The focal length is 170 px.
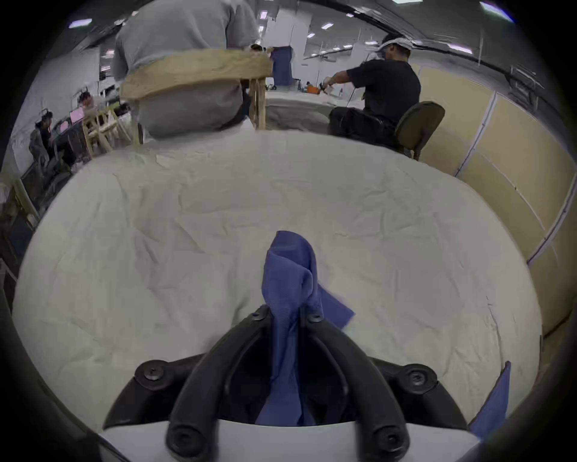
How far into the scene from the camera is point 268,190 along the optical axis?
0.808 ft

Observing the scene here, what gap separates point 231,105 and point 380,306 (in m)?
0.630

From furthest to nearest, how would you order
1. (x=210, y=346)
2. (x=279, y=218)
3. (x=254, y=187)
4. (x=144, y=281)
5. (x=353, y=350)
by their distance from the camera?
(x=254, y=187)
(x=279, y=218)
(x=144, y=281)
(x=210, y=346)
(x=353, y=350)

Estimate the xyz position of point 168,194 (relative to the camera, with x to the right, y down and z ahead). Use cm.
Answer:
(-18.3, -5.7, 21.6)

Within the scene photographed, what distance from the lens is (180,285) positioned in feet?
0.457

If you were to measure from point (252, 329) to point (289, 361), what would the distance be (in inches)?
1.09

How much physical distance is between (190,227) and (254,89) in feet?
2.188

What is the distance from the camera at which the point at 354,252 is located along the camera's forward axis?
19.4cm

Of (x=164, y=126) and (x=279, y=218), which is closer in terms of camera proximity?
(x=279, y=218)

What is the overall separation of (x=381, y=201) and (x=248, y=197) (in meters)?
0.227

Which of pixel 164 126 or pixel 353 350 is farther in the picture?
pixel 164 126

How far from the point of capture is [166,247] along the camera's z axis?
162mm

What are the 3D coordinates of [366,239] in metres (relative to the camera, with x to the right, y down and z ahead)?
(0.101, 0.010, 0.210)

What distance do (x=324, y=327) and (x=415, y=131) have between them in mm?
1178

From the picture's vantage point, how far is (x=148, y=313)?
113mm

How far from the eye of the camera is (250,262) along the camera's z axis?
16.8 centimetres

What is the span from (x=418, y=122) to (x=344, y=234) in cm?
103.5

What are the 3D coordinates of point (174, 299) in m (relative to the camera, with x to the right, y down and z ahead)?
(-0.107, 0.063, 0.129)

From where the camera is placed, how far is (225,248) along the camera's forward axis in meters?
0.174

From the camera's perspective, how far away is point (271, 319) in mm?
90

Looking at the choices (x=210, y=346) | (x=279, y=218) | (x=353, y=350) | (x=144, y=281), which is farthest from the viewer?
(x=279, y=218)

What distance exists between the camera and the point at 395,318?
14.3 cm

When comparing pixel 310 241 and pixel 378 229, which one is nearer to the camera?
pixel 310 241
